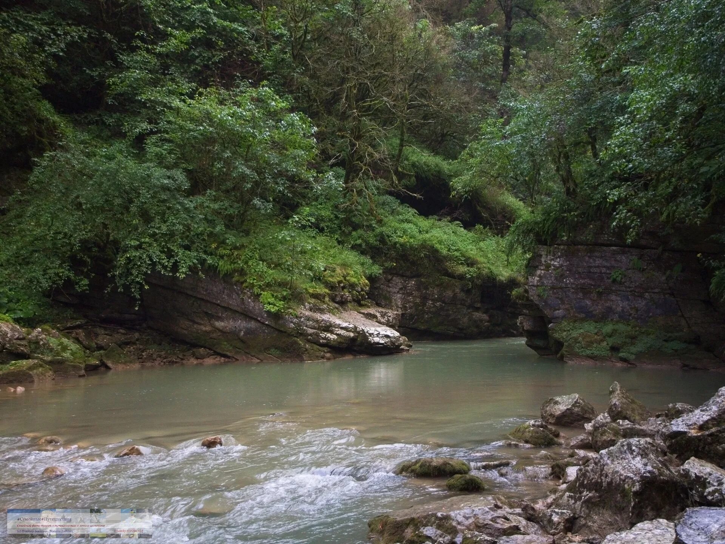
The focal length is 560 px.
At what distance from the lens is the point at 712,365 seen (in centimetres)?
1259

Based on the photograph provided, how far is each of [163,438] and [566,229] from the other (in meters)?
11.6

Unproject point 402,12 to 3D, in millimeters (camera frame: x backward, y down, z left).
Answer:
(-23625, -10944, -1698)

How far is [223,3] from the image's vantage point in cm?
2194

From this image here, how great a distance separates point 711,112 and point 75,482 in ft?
32.1

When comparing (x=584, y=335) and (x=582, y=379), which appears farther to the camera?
(x=584, y=335)

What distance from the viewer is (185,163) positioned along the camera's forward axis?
54.9 ft

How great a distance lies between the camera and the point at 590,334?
14.3 metres

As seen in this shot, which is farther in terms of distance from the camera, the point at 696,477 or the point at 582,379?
the point at 582,379

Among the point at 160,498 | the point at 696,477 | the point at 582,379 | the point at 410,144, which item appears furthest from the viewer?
the point at 410,144

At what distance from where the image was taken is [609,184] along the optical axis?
13.5m

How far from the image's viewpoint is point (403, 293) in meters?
20.4

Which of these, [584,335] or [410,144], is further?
[410,144]

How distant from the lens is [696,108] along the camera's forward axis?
848cm

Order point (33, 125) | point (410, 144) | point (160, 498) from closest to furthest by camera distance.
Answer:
point (160, 498), point (33, 125), point (410, 144)

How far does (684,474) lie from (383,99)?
1979 centimetres

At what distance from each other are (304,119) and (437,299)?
26.0 feet

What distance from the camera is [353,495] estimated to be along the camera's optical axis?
5125mm

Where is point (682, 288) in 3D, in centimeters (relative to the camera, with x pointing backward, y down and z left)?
(-1359, 41, -777)

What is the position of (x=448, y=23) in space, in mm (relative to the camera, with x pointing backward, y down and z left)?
(-32406, -14356, -4953)

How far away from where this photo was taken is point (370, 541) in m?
4.12

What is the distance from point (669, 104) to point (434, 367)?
751 cm

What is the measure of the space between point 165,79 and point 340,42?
23.7 ft
